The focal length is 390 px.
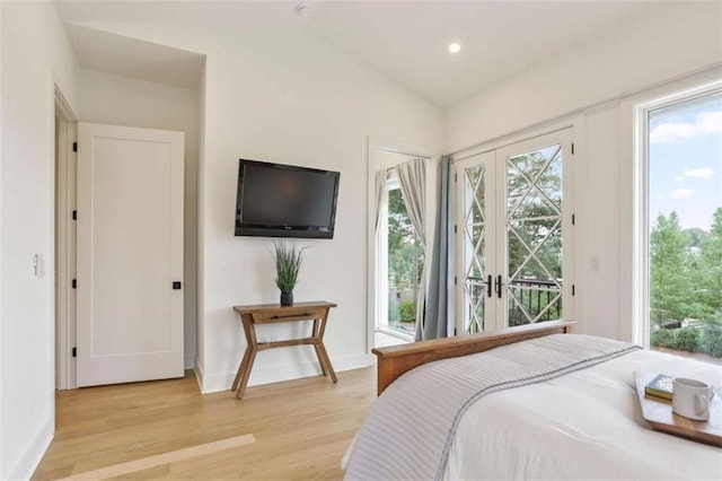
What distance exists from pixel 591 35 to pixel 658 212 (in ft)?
4.94

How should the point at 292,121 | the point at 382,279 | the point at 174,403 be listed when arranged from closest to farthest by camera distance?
1. the point at 174,403
2. the point at 292,121
3. the point at 382,279

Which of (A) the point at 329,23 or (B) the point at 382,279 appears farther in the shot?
(B) the point at 382,279

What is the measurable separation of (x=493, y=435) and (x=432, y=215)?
143 inches

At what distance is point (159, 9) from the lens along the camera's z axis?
299 cm

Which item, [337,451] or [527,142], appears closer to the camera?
[337,451]

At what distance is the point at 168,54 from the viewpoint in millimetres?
3332

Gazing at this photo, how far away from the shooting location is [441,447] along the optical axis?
4.35 ft

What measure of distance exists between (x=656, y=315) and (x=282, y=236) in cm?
302

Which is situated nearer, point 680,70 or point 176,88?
point 680,70

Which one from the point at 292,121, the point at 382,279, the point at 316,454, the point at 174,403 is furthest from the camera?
the point at 382,279

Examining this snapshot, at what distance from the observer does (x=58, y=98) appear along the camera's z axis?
2.87 meters

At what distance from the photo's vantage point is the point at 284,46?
12.1 feet

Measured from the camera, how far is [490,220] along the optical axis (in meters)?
4.15

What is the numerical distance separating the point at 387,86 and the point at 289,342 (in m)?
2.85

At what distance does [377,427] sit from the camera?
1.62m

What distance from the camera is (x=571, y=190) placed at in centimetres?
338

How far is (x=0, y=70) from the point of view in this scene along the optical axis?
175 cm

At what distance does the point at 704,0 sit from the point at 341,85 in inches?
111

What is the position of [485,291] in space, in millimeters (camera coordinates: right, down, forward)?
(1335, 550, 4211)

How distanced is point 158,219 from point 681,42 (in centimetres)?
429

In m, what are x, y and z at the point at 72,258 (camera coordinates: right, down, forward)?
(-2.47, 0.15, 3.37)

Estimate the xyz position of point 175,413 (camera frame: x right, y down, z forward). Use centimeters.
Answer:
(-135, 126, 287)
